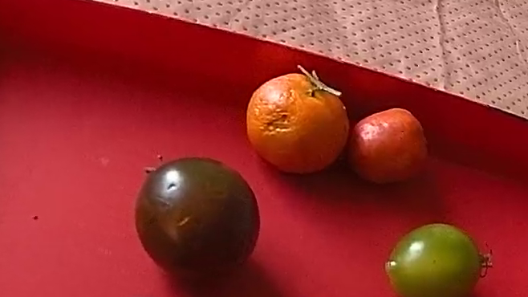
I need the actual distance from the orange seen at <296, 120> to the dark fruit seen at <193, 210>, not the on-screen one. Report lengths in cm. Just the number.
6.4
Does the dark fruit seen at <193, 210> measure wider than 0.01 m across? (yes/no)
yes
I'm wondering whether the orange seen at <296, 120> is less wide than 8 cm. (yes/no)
yes
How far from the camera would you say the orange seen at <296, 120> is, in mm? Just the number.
212
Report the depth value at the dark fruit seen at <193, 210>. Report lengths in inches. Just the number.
6.6
